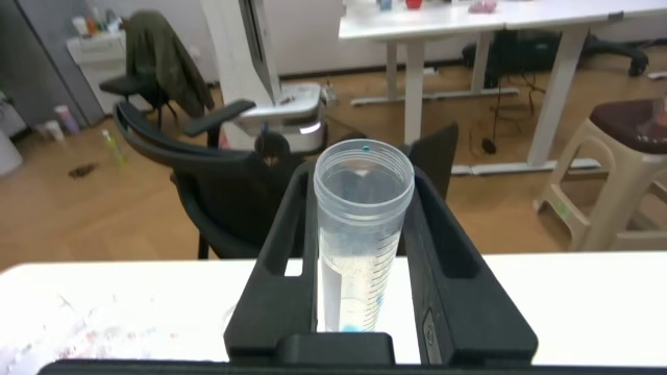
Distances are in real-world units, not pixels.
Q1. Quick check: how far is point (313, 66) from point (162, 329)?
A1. About 295.3 cm, straight-line.

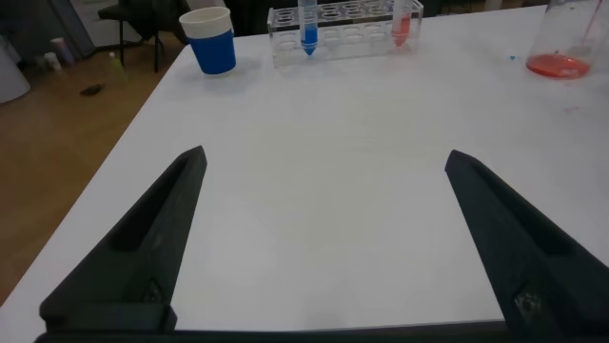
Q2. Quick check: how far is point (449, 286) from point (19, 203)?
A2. About 181.7 cm, straight-line.

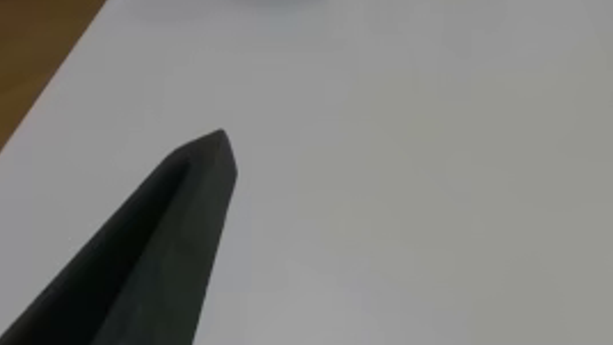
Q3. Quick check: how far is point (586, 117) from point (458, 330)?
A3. About 13.4 cm, straight-line.

